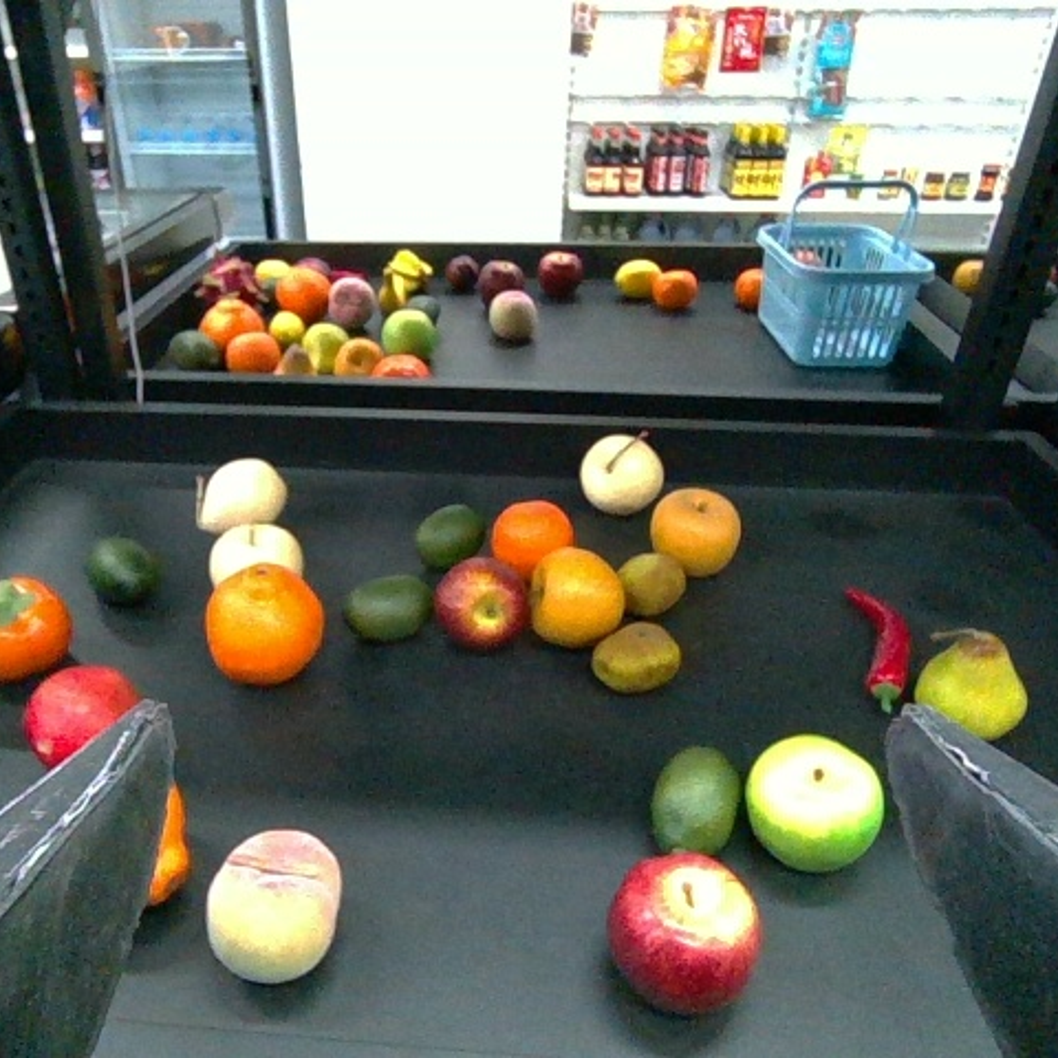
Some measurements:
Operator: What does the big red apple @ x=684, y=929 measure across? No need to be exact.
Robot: ~83 millimetres
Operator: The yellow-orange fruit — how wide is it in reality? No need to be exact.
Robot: ~82 millimetres
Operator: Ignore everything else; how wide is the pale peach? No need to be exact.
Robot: ~77 millimetres
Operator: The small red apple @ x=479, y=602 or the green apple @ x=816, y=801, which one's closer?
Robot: the green apple
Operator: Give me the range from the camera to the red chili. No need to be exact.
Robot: ~757 millimetres
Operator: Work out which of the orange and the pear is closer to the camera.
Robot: the pear
